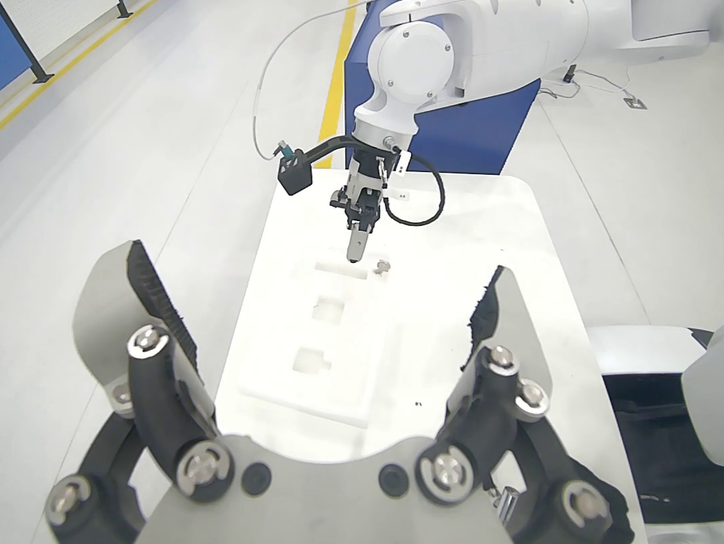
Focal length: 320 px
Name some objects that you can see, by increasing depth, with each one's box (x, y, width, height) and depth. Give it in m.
- small metal part: [45, 475, 46, 52]; 0.063 m
- small metal part: [515, 379, 35, 43]; 0.077 m
- small metal part: [478, 345, 41, 32]; 0.082 m

